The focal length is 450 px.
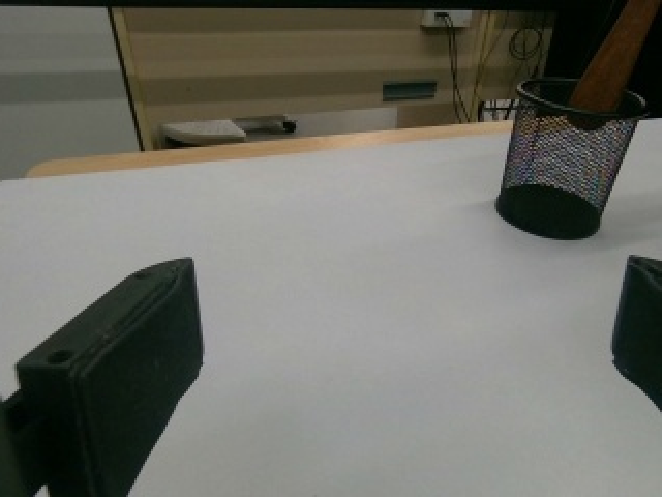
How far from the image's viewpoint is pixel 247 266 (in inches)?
11.58

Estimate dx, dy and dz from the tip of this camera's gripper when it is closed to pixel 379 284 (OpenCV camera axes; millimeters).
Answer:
(14, 16, 168)

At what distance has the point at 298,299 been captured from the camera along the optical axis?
0.267m

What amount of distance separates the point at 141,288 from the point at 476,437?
0.165 m

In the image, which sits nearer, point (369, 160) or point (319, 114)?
point (369, 160)

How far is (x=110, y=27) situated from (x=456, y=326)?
1291mm

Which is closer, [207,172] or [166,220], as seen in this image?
[166,220]

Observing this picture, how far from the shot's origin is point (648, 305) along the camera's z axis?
7.6 centimetres

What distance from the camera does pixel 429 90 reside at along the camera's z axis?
5.255ft

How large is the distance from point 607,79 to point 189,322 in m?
0.344

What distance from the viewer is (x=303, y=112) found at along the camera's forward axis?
1522 mm

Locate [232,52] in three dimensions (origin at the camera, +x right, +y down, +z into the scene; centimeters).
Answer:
(-29.0, -58.0, 134.2)

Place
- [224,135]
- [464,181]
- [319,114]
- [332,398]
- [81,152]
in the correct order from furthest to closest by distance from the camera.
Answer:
1. [319,114]
2. [224,135]
3. [81,152]
4. [464,181]
5. [332,398]

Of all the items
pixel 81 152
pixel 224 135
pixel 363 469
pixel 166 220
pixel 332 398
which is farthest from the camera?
pixel 224 135

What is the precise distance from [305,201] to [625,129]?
0.236 m

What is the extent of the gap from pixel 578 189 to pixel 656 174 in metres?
0.207

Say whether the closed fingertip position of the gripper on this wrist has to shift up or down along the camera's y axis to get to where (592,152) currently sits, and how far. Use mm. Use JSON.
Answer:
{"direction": "up", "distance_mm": 72}

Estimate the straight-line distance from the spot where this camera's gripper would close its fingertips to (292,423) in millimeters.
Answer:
116

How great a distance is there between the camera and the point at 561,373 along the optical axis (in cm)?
22.0

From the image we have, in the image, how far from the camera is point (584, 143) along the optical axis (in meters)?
0.290

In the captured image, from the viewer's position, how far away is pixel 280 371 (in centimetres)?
22.1

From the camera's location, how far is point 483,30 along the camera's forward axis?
5.011ft

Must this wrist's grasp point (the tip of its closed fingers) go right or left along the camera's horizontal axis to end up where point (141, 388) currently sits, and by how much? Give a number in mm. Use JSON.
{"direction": "left", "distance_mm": 47}

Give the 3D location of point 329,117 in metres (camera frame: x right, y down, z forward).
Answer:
(-0.002, -0.608, 2.077)

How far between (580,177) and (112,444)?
0.323 meters

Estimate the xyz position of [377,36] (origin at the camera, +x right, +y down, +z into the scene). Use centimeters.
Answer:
(15.2, -68.6, 143.7)

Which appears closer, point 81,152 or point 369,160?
point 369,160
